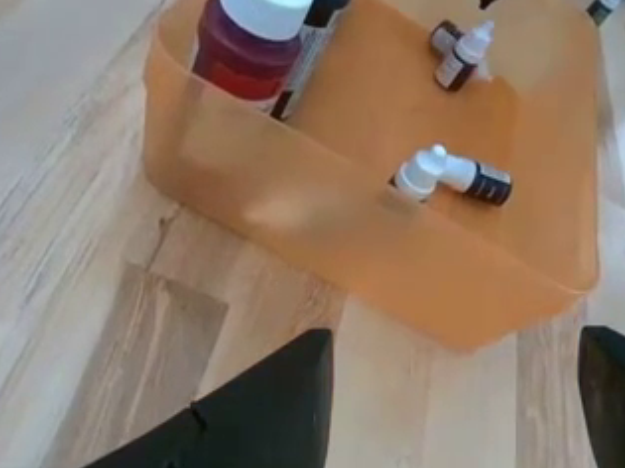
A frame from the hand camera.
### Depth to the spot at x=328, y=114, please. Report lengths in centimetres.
about 34.1 cm

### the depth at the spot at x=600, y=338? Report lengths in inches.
about 3.7 in

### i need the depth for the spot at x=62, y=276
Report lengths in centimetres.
about 23.1 cm

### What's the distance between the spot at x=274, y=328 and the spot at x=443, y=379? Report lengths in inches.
about 3.0 in

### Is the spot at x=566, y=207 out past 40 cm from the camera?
no

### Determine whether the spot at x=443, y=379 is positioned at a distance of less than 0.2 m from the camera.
no

